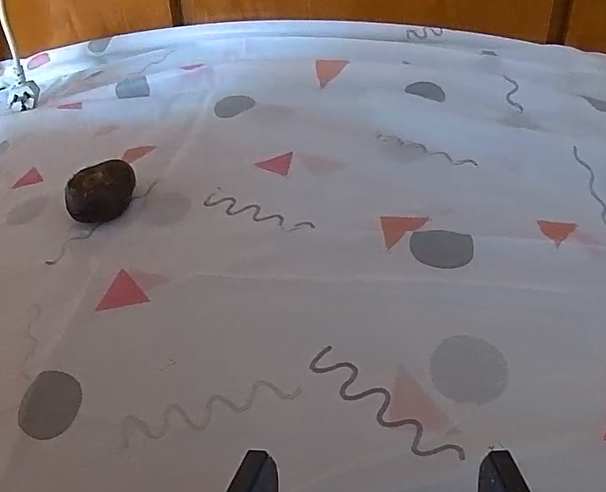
Q: Depth-wise, which is further back, the patterned white cloth seen at (466, 294) or the dark round fruit seen at (100, 189)? Answer in a sentence.
A: The dark round fruit lies farther out.
Q: For this image, determine the depth of point (425, 419). In inches, please. Answer in a sentence.
A: I'd estimate 6.0 in.
Q: What distance is point (158, 490) from the camera at (inches)? Tell me briefly.
A: Roughly 5.5 in from the viewpoint.
Q: If I'm looking through this camera, how far away is point (417, 441) (inches)? Tell me briefly.
A: 5.8 in from the camera.
Q: For my depth test, please say which of point (56, 398) and point (24, 223) is the farther object. Answer in a sentence.
A: Point (24, 223) is the more distant one.
Q: which is nearer, point (574, 404) or point (347, 99)
Tell me briefly.
A: Point (574, 404).
